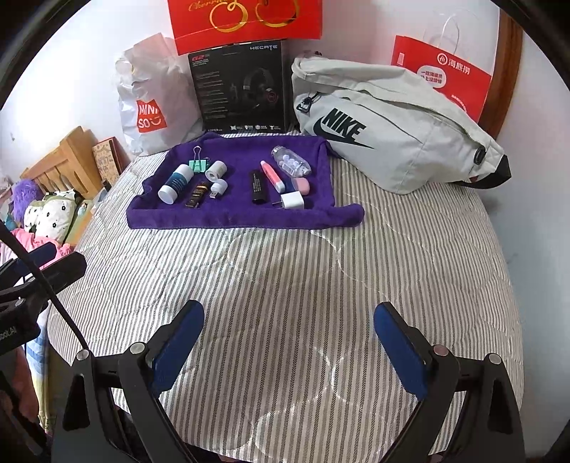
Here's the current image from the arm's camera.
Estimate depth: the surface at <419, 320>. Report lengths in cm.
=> 23.0 centimetres
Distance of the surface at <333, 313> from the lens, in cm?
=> 24.3 centimetres
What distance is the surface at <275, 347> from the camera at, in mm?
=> 224 millimetres
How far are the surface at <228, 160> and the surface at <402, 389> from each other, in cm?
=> 47.8 centimetres
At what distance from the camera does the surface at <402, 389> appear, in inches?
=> 7.3 inches
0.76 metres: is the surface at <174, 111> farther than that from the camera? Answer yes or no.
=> No
